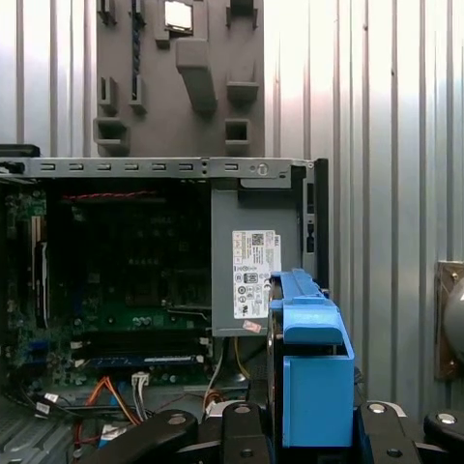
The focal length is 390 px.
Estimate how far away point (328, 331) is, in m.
0.111
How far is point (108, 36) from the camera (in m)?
0.472
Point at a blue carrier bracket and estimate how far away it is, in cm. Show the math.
Location: (319, 381)
Endpoints: (283, 361), (353, 355)
Size in the image = √((353 − 283)² + (361 − 355)²) = 70 px
Actual size ≈ 2.0 cm
Distance from the camera = focal length × actual size / size in the image = 390 × 2.0 / 70 = 11.1 cm
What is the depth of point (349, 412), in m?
0.110
